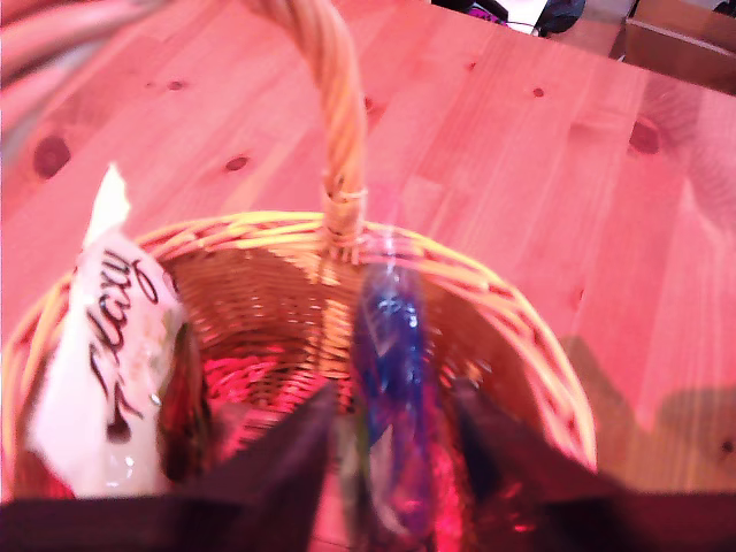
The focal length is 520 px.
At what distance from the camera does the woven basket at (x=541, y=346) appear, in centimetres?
The woven basket at (x=541, y=346) sits about 18.8 cm away.
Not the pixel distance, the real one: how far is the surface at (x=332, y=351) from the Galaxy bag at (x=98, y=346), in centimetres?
I get 13.3 cm.
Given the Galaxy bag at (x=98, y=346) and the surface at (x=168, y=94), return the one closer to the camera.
Going with the Galaxy bag at (x=98, y=346).
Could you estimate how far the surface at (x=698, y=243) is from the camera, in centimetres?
It's 36.0 cm away.
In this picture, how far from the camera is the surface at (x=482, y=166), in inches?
Depth: 15.4 in.
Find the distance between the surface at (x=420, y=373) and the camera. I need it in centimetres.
It's roughly 14.7 cm from the lens.
